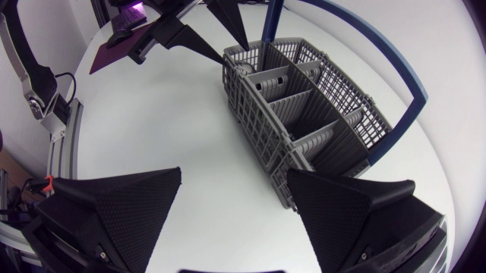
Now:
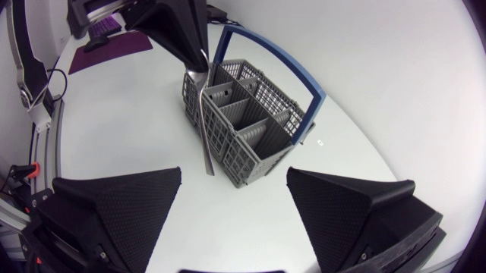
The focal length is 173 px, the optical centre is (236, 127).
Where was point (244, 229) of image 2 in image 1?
[289, 263]
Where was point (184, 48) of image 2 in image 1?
moved
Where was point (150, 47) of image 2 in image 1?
hidden
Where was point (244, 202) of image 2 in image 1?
[294, 229]
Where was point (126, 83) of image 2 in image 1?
[150, 76]
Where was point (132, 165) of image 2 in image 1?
hidden
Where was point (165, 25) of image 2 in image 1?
moved
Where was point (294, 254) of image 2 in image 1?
out of view
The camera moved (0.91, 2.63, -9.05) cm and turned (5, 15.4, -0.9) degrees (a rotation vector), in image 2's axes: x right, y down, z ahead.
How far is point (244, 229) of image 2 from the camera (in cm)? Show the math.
In image 1: (289, 263)
Lens distortion: too large to triangulate
Estimated depth ~ 25.9 cm
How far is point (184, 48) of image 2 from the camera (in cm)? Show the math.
In image 1: it moved, so can't triangulate
Estimated depth ~ 12.1 cm
